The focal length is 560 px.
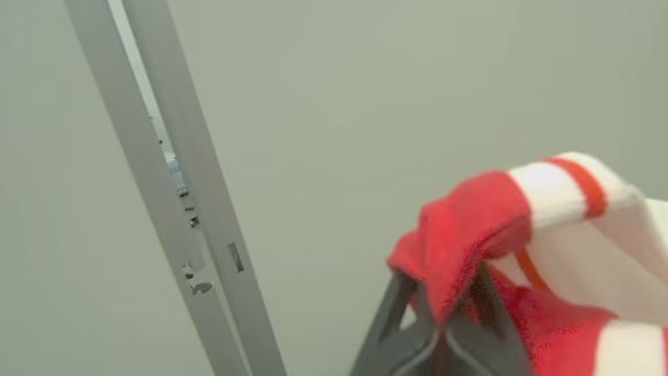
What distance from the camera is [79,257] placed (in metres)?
0.413

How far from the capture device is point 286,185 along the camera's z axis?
48.5 centimetres

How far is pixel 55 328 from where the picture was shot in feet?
1.367

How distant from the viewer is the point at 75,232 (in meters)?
0.408

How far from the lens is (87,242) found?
1.356 feet
